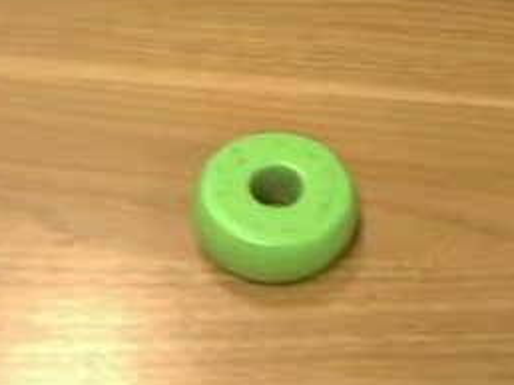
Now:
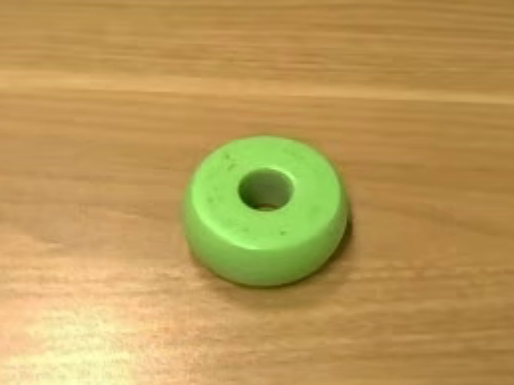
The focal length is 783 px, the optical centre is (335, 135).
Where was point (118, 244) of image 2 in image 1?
[126, 235]
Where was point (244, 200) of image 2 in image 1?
[254, 195]
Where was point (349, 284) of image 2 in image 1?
[356, 282]
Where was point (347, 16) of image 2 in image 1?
[360, 15]
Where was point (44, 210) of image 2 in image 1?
[53, 199]
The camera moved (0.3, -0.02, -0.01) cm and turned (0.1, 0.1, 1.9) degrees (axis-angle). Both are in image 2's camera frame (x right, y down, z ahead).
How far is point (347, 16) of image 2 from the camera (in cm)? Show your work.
Match in image 1: (360, 15)
Lens distortion: small
Without the rotation = (360, 15) rotated by (-0.1, -0.1, -1.9) degrees = (355, 16)
Parallax in x = 355 - 347 = 8 px, too small to triangulate
Estimated depth ≈ 34.5 cm
